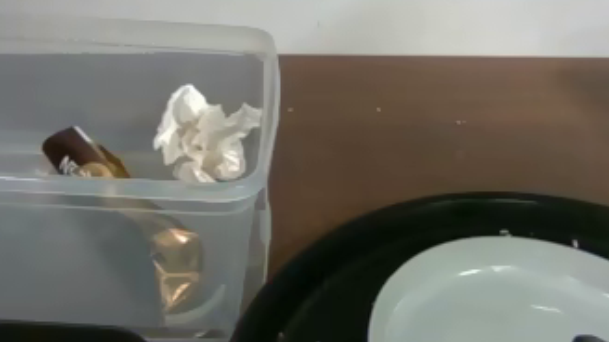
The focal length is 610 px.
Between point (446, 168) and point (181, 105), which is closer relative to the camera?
point (181, 105)

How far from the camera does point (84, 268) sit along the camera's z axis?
26.9 cm

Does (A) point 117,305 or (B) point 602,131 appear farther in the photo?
(B) point 602,131

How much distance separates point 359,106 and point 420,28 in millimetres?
148

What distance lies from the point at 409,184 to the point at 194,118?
16.9cm

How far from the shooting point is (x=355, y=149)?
0.49 m

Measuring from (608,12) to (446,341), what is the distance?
49.8 centimetres

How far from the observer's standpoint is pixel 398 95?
572 millimetres

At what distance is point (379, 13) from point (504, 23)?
0.14m

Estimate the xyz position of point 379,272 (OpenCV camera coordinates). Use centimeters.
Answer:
(4.4, 6.0, 36.4)

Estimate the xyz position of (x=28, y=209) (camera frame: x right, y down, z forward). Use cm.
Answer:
(-11.5, 1.6, 24.6)

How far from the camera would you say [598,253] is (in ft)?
1.29

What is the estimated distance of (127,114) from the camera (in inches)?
16.85

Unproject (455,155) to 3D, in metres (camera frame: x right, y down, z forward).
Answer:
(0.121, -0.013, 0.494)

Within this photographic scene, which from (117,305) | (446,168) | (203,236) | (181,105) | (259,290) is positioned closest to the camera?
(203,236)

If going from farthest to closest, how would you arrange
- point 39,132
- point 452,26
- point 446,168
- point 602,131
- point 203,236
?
point 452,26 → point 602,131 → point 446,168 → point 39,132 → point 203,236

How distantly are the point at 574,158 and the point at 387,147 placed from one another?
0.15 metres

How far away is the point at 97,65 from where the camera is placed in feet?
1.33

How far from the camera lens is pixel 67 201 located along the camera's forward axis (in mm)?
242

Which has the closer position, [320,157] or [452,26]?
[320,157]

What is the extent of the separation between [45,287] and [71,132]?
0.15 meters

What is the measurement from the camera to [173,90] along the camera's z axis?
41.4 centimetres

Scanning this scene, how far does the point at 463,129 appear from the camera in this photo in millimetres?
530
